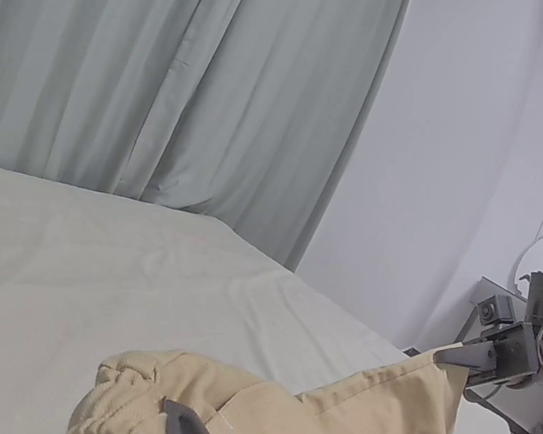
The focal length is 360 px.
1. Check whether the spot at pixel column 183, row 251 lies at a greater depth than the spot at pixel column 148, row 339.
Yes
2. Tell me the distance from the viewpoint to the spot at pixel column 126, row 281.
Approx. 653 millimeters
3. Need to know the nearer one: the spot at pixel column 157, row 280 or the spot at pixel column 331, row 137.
The spot at pixel column 157, row 280
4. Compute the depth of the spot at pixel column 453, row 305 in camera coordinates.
Approx. 2289 millimeters
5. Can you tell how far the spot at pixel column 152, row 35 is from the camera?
Approx. 1128 millimeters
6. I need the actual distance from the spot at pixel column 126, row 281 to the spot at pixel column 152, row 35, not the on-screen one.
Approx. 910 millimeters
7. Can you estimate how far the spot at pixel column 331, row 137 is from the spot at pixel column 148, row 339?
Approx. 1766 millimeters
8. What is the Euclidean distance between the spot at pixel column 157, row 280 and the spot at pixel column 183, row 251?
Approx. 283 millimeters
